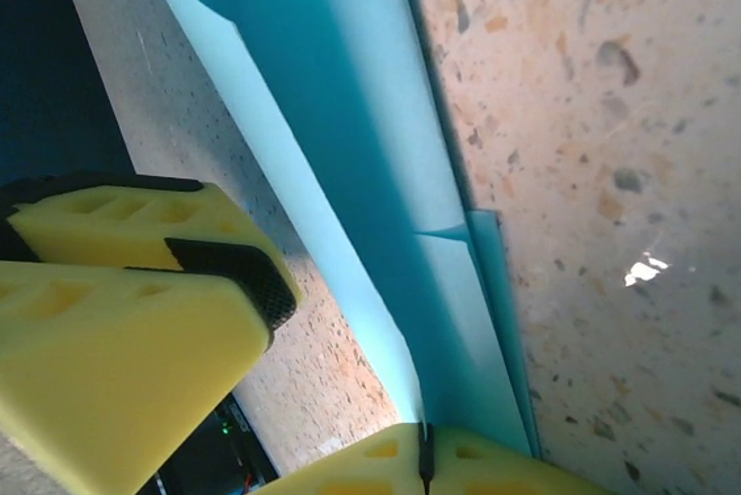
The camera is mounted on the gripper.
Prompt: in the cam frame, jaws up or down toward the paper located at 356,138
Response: Up

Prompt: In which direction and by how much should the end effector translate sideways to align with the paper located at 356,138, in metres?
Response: Left: 0.011 metres

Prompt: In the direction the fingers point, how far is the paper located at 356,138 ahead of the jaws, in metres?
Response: 0.009 metres

